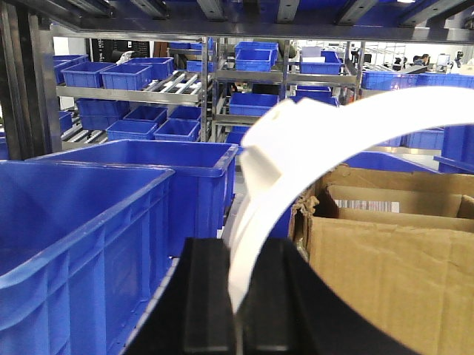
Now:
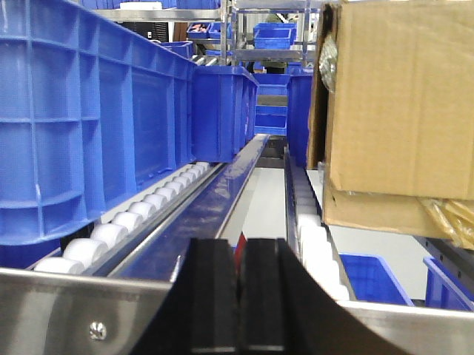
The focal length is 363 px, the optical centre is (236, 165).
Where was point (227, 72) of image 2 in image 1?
[205, 175]
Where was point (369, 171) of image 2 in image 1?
out of view
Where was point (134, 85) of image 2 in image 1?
[107, 257]
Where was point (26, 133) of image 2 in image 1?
out of view
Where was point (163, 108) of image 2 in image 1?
[138, 241]
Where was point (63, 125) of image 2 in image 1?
out of view
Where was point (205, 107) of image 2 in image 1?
[182, 208]
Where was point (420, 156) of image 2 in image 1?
out of view
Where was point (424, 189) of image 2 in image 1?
out of view
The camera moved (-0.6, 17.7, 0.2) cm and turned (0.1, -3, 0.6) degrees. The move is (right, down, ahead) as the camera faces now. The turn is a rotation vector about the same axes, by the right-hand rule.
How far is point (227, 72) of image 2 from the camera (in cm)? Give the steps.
Match in image 1: (205, 175)
Lens distortion: small
Corrected for the turn = (205, 175) rotated by (-0.1, 3, -0.6) degrees = (224, 176)
Disparity in y = 176 - 72 = 104 px
Pixels from centre = 176 - 165 = 11 px
Depth = (focal length * move down - pixels from centre * move ahead) / disparity = (363 * 17.7 - 11 * 0.2) / 104 = (6425.1 - 2.2) / 104 = 6422.9 / 104 = 61.8 cm
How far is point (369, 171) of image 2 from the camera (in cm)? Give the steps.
Match in image 1: out of view, so can't triangulate
Depth by eye ~ 31.1 cm
